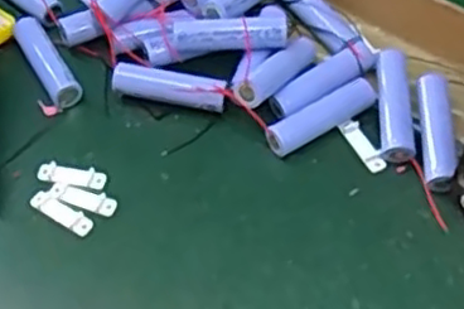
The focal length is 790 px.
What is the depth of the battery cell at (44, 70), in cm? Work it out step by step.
Endpoints: (17, 20), (73, 107)
Real span ~ 6.2 cm
Apparent span = sqrt((73 - 17)**2 + (107 - 20)**2) = 103 px
Distance from the camera = focal length * real span / apparent span = 790 * 6.2 / 103 = 47.6 cm
